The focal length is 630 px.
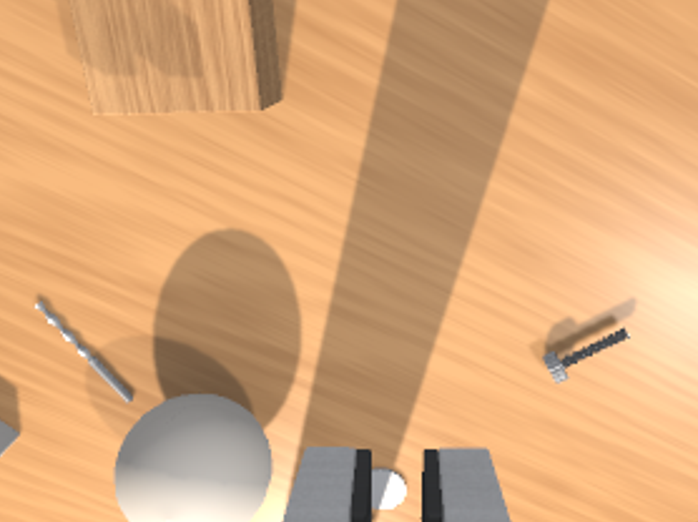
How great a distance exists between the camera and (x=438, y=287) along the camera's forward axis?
0.924 feet

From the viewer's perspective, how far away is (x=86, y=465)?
332mm

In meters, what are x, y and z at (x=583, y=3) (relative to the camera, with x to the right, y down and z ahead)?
(0.090, -0.097, 0.239)

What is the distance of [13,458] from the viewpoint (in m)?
0.334

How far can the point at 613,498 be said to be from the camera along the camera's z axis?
1.018ft

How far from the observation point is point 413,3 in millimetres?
245

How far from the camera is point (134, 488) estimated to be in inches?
10.12

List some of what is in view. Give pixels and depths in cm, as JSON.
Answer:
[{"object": "ball", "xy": [192, 470], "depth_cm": 25.4}, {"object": "bolt", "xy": [581, 355], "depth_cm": 27.6}, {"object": "coin", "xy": [387, 488], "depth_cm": 31.8}]

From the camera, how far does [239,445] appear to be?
266 millimetres

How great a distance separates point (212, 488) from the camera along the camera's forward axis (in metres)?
0.255
